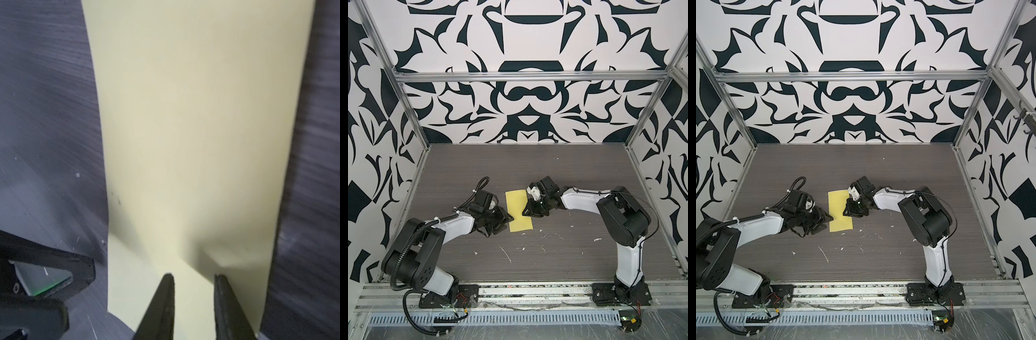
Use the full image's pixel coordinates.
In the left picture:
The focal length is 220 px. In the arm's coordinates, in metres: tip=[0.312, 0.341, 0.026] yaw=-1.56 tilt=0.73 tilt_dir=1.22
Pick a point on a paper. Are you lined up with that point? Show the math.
Paper: at (201, 127)
Spot straight below the gripper: (204, 275)
Gap right in the image: about 0.002 m
Gap up in the image: about 0.061 m
Image right, in the arm's axes = (cos(yaw), sin(yaw)) = (cos(-1.56), sin(-1.56)) = (0.011, -1.000)
Image up, in the arm's axes = (-sin(yaw), cos(yaw)) = (1.000, 0.011)
Move = gap right * image right + gap up * image up = 0.002 * (0.011, -1.000) + 0.061 * (1.000, 0.011) = (0.061, -0.001) m
Goal = tip + move = (0.312, 0.341) + (0.061, -0.001) = (0.373, 0.340) m
Length of the move = sqrt(0.061^2 + (-0.001)^2) = 0.061 m
Lined up (within 0.02 m)? 0.061 >= 0.02, so no
